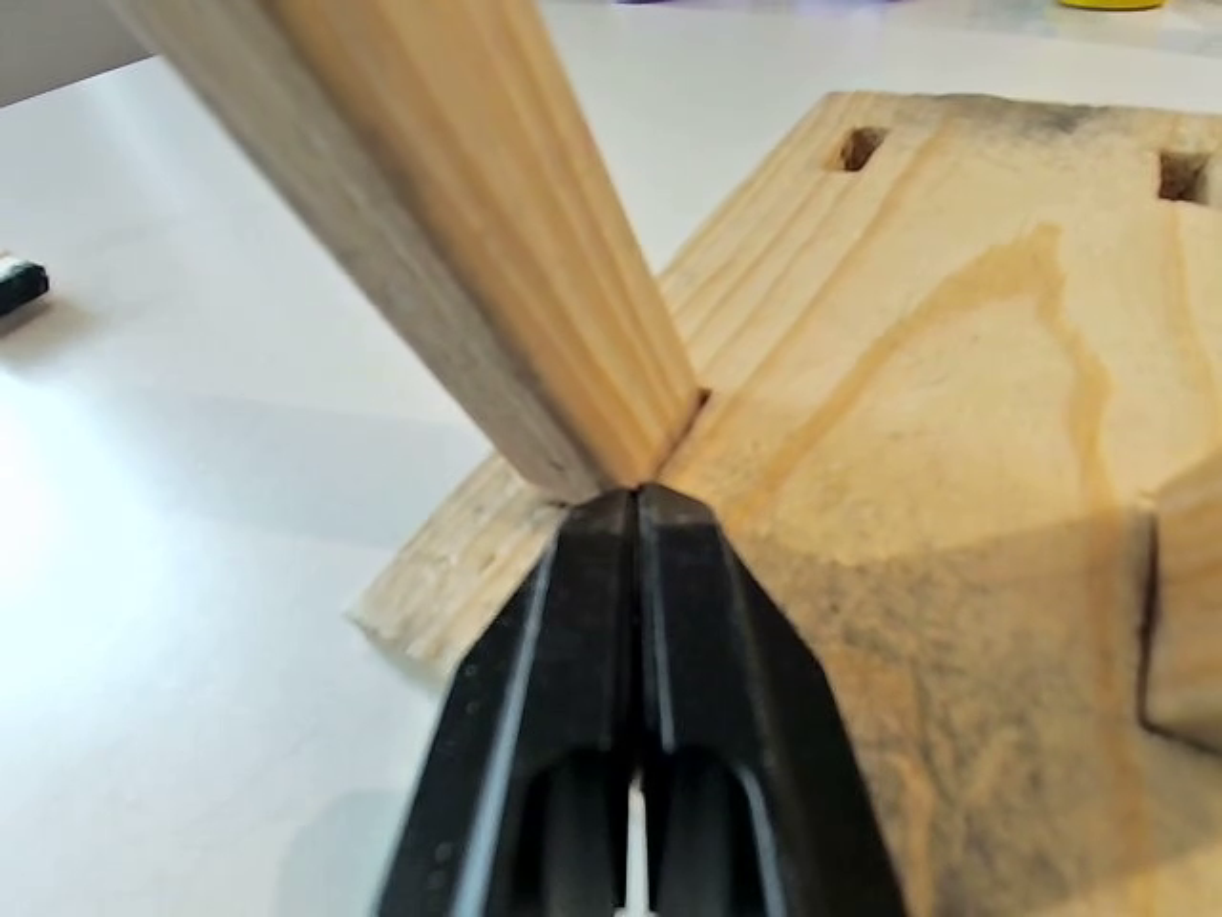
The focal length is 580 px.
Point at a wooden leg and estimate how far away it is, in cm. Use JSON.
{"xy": [566, 314], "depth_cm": 8.9}
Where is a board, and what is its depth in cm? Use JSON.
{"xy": [948, 314], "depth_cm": 12.4}
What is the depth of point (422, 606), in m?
0.103
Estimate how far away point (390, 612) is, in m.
0.104
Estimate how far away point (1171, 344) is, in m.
0.111
